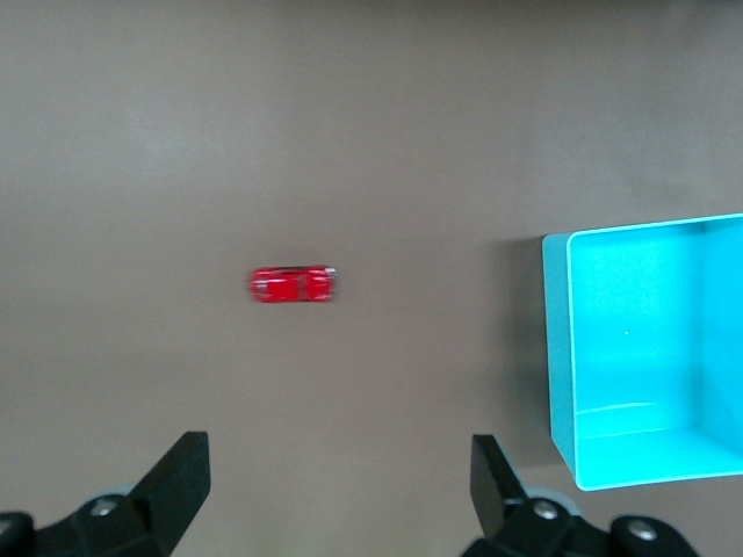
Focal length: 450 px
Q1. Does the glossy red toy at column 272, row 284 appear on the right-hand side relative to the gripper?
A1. No.

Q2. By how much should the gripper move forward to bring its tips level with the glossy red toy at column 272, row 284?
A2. 42.7cm.

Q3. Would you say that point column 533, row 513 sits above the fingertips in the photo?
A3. No.

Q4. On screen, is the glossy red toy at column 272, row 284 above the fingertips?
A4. Yes.

